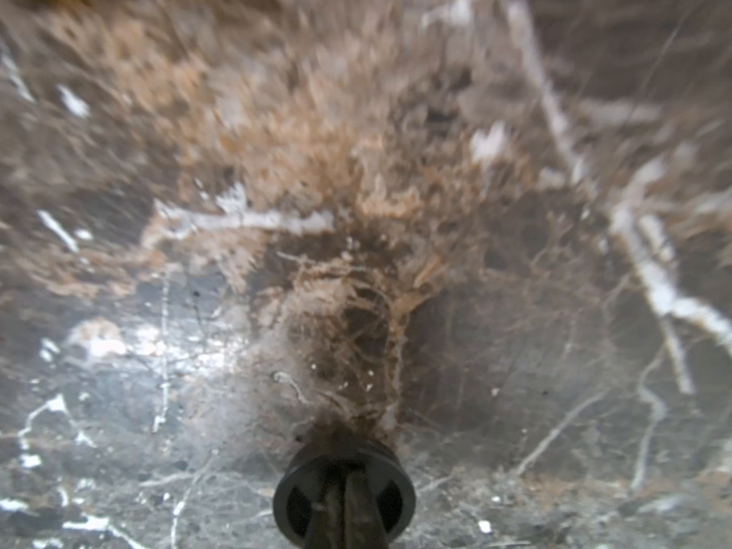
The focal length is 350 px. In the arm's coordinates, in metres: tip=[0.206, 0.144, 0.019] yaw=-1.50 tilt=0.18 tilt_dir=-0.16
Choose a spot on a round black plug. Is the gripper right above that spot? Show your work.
Round black plug: pixel (296, 502)
Going straight down, the gripper lands at: (345, 459)
Offset right in the image ≈ -0.013 m
Offset up in the image ≈ -0.001 m
Image right, in the arm's axes = (cos(yaw), sin(yaw)) = (cos(-1.50), sin(-1.50)) = (0.071, -0.997)
Image up, in the arm's axes = (-sin(yaw), cos(yaw)) = (0.997, 0.071)
Move = offset right · image right + offset up · image up = -0.013 · (0.071, -0.997) + (-0.001) · (0.997, 0.071) = (-0.002, 0.013) m
Goal = tip + move = (0.206, 0.144) + (-0.002, 0.013) = (0.204, 0.157) m
Distance to move = √((-0.002)² + 0.013²) = 0.013 m
Lined up (within 0.02 m)? 0.013 < 0.02, so yes
